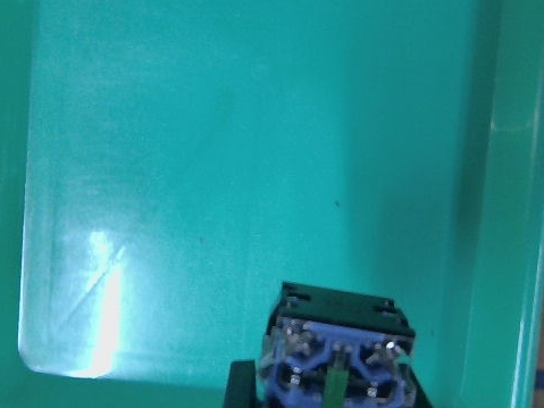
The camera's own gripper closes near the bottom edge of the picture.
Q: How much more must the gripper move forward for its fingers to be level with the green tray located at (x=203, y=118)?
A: 9.1 cm
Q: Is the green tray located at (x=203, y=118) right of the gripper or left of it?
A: left
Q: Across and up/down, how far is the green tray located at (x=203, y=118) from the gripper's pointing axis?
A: 4.7 cm left; 8.7 cm up
